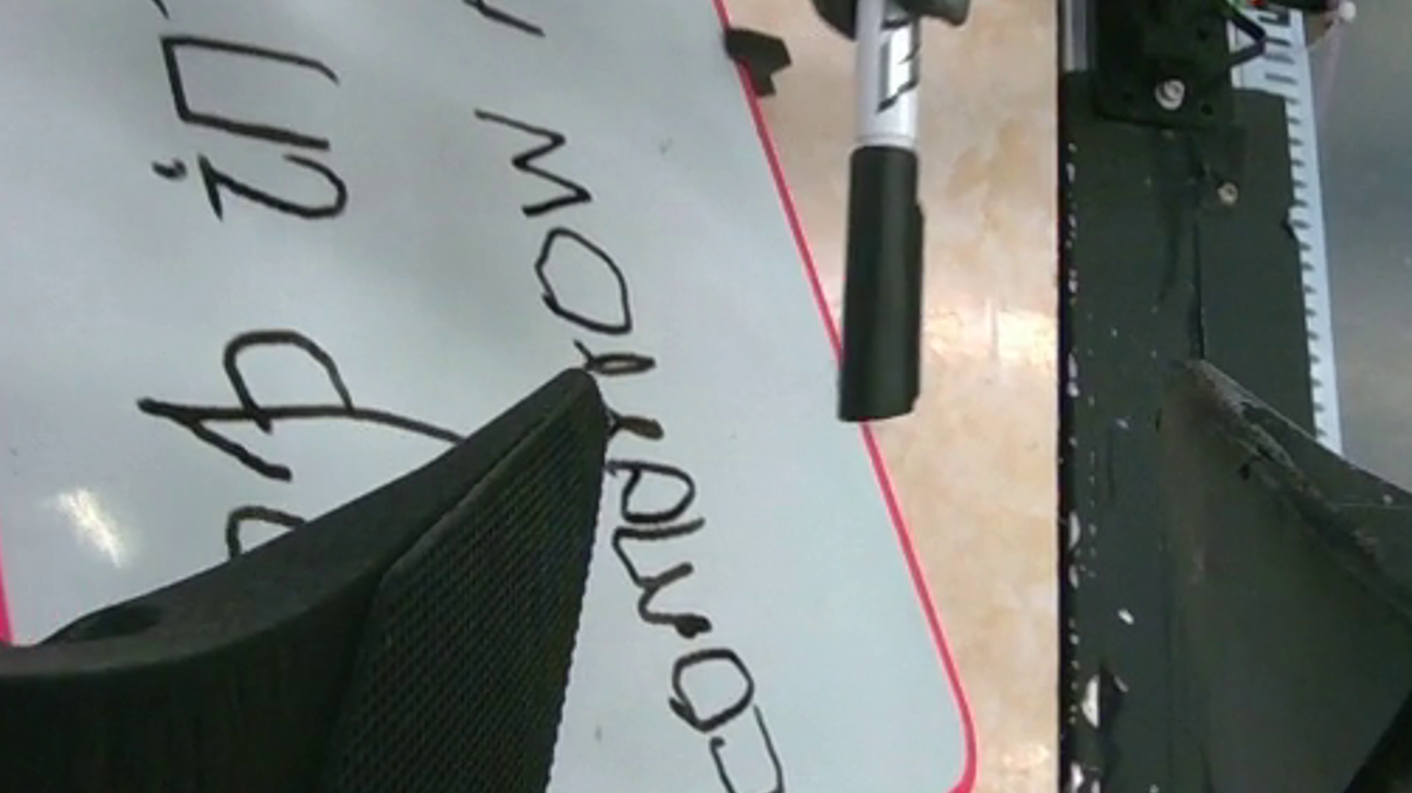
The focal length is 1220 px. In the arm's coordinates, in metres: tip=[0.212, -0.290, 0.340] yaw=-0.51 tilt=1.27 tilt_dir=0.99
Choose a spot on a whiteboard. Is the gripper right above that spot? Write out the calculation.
Whiteboard: pixel (322, 125)
Going straight down, the gripper lands at: (720, 587)
Gap right in the picture: about -0.108 m
Gap up in the picture: about 0.097 m
Picture right, in the arm's axes = (cos(yaw), sin(yaw)) = (cos(-0.51), sin(-0.51)) = (0.873, -0.488)
Picture up, in the arm's axes = (-sin(yaw), cos(yaw)) = (0.488, 0.873)
Move = gap right * picture right + gap up * picture up = -0.108 * (0.873, -0.488) + 0.097 * (0.488, 0.873) = (-0.047, 0.137) m
New position = tip + move = (0.212, -0.290) + (-0.047, 0.137) = (0.165, -0.153) m
Distance to move = sqrt((-0.047)^2 + 0.137^2) = 0.145 m
Lined up (within 0.02 m)? 0.145 >= 0.02, so no
